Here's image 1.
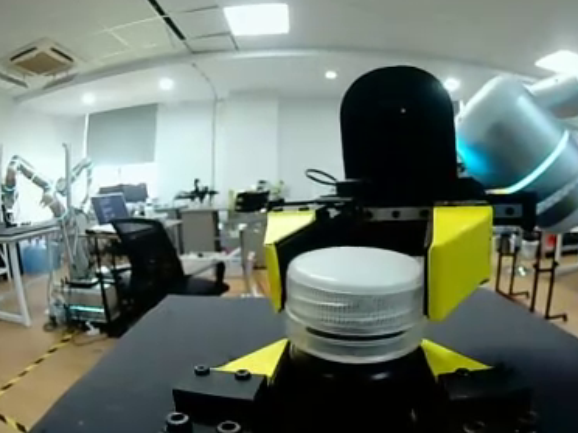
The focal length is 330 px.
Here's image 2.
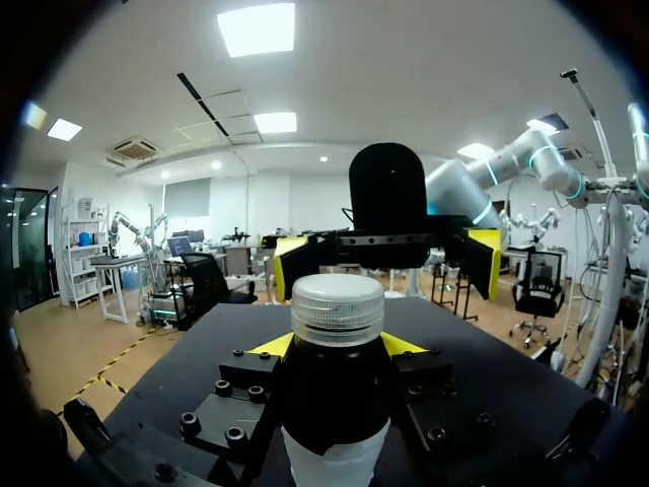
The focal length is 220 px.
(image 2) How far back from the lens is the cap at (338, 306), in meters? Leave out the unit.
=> 0.07
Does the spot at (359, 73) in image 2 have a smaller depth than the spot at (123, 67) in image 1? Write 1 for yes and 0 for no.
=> 1
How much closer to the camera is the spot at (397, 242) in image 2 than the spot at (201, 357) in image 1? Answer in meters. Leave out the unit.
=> 0.24
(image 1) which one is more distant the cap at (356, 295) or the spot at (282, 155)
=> spot at (282, 155)
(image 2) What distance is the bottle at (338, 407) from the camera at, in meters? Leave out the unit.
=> 0.07
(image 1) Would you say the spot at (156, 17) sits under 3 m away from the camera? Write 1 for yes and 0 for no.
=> 1
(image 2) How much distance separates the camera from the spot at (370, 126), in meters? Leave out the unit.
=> 2.48
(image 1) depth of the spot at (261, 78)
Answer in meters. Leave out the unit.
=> 3.46
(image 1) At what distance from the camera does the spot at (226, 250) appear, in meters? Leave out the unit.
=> 2.91
